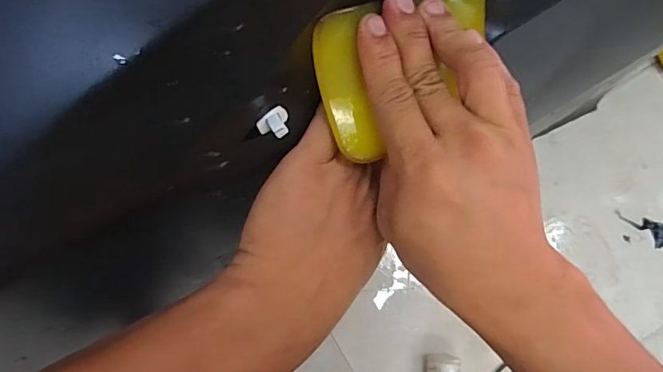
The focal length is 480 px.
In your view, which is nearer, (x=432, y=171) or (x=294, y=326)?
(x=432, y=171)

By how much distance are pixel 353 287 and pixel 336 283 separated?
0.014 meters

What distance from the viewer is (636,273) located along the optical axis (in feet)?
4.387

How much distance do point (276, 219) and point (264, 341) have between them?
5.7cm

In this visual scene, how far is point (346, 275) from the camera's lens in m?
0.246

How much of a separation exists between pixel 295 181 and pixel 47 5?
12.4cm

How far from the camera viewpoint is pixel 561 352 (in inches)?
8.55

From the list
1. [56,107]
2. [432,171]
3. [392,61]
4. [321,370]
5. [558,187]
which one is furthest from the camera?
[558,187]

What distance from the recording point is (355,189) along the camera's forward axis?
0.244m

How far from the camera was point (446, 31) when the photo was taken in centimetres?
23.2

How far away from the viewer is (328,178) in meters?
0.238

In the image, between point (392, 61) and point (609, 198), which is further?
point (609, 198)

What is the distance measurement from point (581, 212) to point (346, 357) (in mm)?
785

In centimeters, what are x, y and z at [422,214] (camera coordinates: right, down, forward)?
(4.1, 1.3, 21.3)

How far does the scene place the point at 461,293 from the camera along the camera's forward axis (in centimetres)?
22.2

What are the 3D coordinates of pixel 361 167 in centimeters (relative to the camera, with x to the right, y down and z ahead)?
(1.6, -1.0, 24.8)

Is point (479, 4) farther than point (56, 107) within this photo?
Yes

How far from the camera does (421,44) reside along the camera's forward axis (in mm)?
232

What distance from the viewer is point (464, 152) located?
0.208m

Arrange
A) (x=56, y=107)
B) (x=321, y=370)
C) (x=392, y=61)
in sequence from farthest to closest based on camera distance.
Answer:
(x=321, y=370), (x=392, y=61), (x=56, y=107)

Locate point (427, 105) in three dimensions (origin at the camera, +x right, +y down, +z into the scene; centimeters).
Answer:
(4.6, -3.8, 22.5)

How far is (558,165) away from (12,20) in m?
1.432

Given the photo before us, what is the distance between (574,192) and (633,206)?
0.160 meters
